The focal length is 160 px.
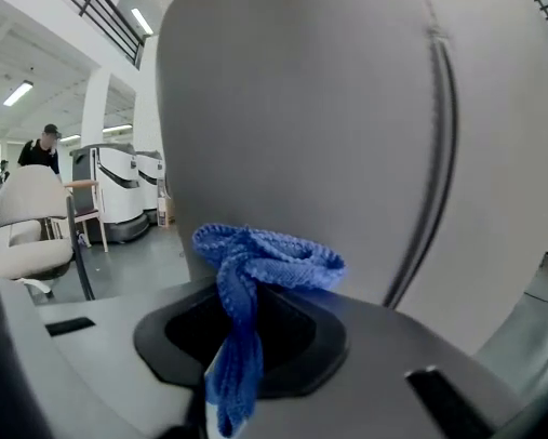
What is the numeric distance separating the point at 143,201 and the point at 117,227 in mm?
603

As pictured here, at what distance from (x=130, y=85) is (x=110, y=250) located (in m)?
2.76

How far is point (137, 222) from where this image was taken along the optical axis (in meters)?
1.42

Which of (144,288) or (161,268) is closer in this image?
(144,288)

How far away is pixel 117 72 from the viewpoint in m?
1.19

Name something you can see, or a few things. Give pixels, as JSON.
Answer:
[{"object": "blue knitted cloth", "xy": [246, 278]}]

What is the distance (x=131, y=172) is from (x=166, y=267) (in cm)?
112.5

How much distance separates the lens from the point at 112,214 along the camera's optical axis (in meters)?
1.15

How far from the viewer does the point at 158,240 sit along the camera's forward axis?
1.49 meters

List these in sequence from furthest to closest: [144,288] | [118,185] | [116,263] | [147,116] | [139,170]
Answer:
[147,116] → [139,170] → [118,185] → [116,263] → [144,288]

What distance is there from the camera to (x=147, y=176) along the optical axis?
1.69m

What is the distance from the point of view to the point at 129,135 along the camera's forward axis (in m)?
3.54

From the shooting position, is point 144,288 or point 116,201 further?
point 116,201

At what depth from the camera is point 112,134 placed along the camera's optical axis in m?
3.34

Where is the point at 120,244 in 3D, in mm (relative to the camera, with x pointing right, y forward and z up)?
(-1518, 1233, -313)

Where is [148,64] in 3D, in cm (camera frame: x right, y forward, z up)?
(-216.2, 159.2, 273.3)

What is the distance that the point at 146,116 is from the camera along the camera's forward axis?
1.83 m

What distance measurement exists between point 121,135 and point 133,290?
5.80m
